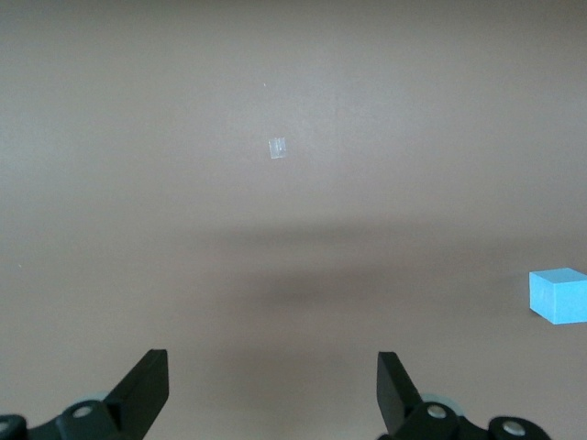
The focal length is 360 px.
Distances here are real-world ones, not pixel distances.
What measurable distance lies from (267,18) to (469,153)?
0.349 m

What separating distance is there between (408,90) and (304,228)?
25.3 centimetres

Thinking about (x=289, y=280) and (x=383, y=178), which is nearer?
(x=383, y=178)

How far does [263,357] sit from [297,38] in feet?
1.636

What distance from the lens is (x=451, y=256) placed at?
54.9 centimetres

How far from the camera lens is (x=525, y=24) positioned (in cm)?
48.3

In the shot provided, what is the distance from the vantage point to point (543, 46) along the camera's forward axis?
487mm

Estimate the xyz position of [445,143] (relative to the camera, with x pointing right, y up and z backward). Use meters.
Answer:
(0.218, 0.118, -0.518)

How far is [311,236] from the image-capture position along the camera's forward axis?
55.4 cm

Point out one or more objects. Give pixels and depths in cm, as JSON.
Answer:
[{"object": "blue block", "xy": [559, 294], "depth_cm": 50.7}]

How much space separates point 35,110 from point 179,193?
253mm

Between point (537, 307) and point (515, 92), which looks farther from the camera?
point (537, 307)

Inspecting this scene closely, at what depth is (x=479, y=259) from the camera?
0.548 m

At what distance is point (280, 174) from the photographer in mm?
539

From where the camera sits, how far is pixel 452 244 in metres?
0.545

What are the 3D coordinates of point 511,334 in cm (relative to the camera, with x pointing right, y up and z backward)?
(34.4, -17.7, -56.4)

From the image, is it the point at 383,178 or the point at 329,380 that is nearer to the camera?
the point at 383,178

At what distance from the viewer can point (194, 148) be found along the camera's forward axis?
0.538m
